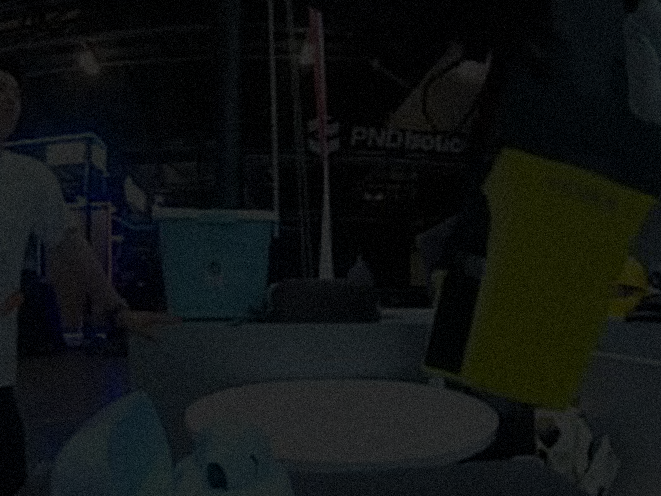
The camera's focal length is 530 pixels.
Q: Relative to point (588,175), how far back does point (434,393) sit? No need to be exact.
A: 46 inches.
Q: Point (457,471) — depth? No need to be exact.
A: 25 inches.
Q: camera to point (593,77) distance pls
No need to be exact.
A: 4 inches.
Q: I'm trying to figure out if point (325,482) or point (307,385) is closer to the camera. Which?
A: Point (325,482).
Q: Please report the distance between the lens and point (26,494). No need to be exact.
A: 19 inches.
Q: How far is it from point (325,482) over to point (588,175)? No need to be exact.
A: 23 inches.
